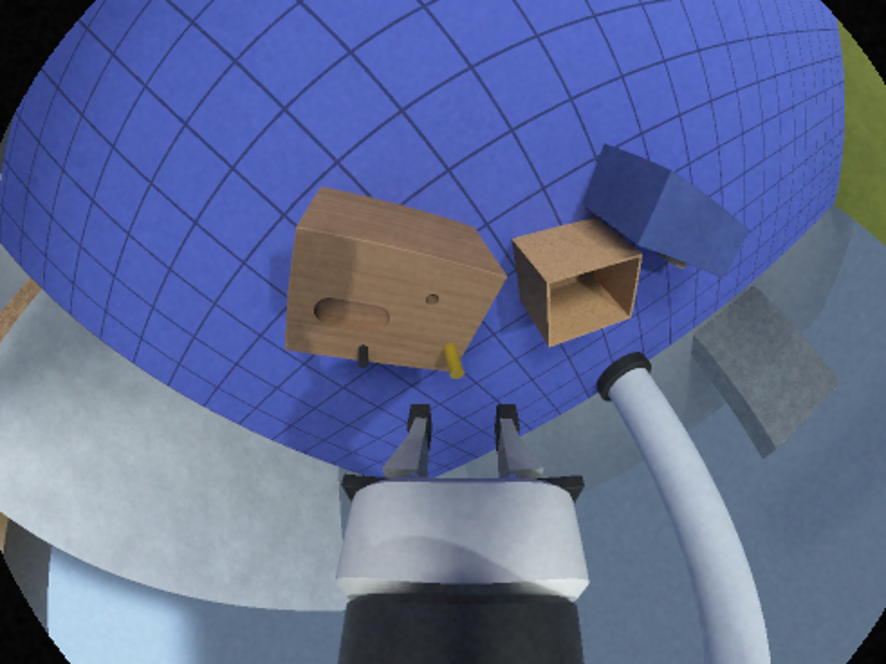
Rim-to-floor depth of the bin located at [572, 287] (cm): 6.0
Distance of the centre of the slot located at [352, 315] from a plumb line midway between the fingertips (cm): 5.7
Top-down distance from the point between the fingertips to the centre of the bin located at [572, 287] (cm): 11.5
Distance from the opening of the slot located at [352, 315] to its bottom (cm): 0.6
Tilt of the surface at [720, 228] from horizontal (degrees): 0
